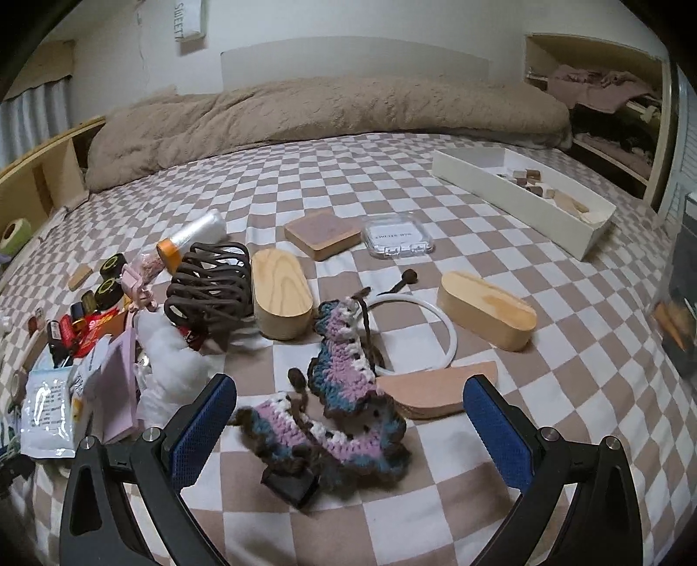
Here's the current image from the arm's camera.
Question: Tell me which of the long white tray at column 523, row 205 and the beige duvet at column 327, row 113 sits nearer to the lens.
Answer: the long white tray

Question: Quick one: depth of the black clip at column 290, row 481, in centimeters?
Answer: 10.2 centimeters

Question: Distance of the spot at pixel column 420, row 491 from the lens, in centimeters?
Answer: 11.2 centimeters

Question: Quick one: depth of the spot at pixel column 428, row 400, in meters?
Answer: 0.141 meters

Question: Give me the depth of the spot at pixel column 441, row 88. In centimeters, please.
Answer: 63.4 centimeters

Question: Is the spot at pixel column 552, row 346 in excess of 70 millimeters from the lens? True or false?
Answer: true

